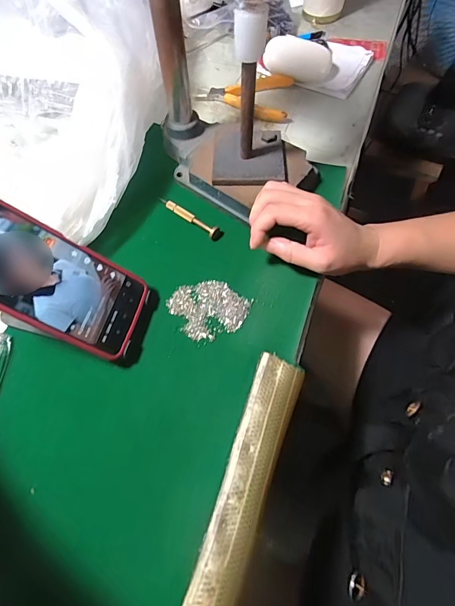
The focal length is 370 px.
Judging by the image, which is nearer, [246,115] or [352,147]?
[246,115]

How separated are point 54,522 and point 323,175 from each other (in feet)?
1.391

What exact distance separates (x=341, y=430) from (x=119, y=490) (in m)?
0.332

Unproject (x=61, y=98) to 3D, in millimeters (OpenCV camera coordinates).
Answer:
(-219, -272, 420)

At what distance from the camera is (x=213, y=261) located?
0.398 m

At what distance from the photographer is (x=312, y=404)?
578 mm

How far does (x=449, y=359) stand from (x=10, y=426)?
0.359m

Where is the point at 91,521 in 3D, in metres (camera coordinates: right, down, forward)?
(-0.108, 0.158, 0.323)

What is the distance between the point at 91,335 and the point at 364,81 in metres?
0.495

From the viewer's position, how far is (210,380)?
1.186 feet

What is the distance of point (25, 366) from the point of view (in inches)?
14.34

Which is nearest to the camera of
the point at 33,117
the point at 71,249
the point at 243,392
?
the point at 71,249

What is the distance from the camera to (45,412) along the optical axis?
351 millimetres

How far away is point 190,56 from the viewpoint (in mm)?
533

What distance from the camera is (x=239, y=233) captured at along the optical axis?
16.17 inches

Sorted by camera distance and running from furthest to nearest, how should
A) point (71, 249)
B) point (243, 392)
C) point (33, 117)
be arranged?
1. point (33, 117)
2. point (243, 392)
3. point (71, 249)

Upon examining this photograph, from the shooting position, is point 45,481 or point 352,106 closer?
point 45,481

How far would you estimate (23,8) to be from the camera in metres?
0.326

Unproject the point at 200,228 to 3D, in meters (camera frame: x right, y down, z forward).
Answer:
(-0.033, -0.089, 0.408)

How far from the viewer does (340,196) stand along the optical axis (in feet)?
1.406

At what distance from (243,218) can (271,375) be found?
16.3cm

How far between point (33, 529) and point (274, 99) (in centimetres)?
55.8
